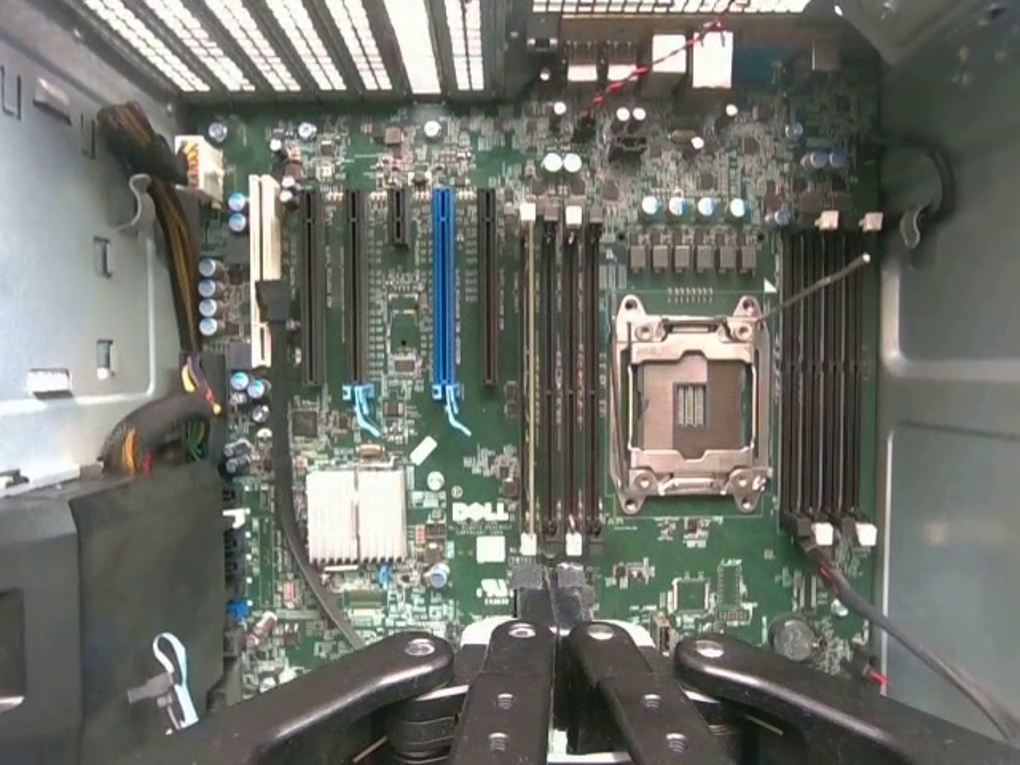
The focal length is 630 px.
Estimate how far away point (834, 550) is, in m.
0.308
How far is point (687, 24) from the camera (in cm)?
26.6
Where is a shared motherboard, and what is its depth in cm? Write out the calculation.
Position in the image: (547, 362)
Endpoints: (232, 385), (872, 360)
Span in the image = sqrt((872 - 232)^2 + (385 - 360)^2) = 640 px
Actual span: about 30.9 cm
Depth = focal length * actual span / span in the image = 630 * 30.9 / 640 = 30.4 cm
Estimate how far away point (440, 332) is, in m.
0.293
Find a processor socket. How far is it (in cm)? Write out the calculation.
Position in the image: (689, 375)
Endpoints: (690, 316), (690, 494)
Span in the image = 494 - 316 = 178 px
Actual span: about 8.6 cm
Depth = focal length * actual span / span in the image = 630 * 8.6 / 178 = 30.4 cm
